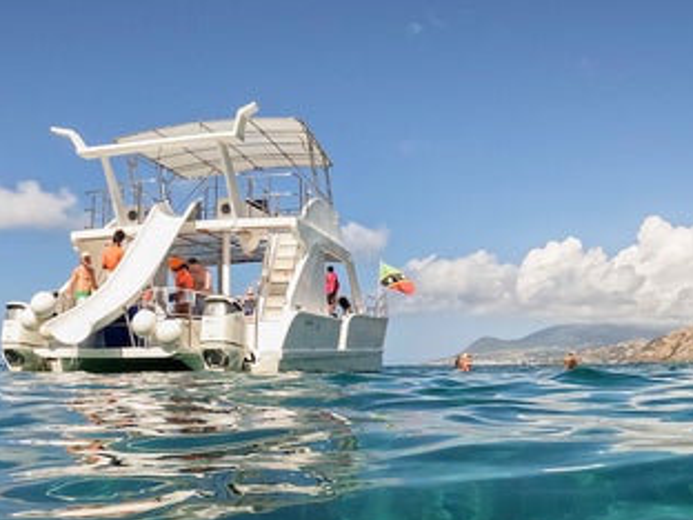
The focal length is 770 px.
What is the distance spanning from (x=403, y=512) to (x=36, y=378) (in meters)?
11.4

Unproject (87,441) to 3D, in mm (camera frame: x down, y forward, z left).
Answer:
(1250, 5134, 1771)

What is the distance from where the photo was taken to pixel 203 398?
8823mm

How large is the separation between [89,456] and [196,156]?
15409 millimetres

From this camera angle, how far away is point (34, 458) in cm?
438

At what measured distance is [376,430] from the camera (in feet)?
18.6

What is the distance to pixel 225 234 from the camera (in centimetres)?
1794

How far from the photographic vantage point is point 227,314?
559 inches

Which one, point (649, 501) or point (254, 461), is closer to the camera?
point (649, 501)

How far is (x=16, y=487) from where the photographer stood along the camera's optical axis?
3.56 metres

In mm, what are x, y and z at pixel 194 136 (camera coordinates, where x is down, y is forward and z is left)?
(-2706, 17671, 3454)

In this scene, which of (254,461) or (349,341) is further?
(349,341)

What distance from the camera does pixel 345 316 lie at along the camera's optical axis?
19.6 meters

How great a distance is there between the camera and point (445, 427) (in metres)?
5.65

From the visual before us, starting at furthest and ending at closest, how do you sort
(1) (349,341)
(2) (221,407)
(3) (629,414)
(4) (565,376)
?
(1) (349,341) > (4) (565,376) > (2) (221,407) > (3) (629,414)

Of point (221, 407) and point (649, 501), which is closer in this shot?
point (649, 501)

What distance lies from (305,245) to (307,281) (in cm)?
81

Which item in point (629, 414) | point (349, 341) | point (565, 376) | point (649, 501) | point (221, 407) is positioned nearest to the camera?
point (649, 501)

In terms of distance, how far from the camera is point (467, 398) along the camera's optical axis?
841cm

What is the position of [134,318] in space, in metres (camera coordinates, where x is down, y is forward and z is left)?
(1.12, 13.95, 3.88)

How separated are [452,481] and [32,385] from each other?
30.6ft

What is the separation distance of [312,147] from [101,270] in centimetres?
604

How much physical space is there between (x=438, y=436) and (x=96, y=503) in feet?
8.34
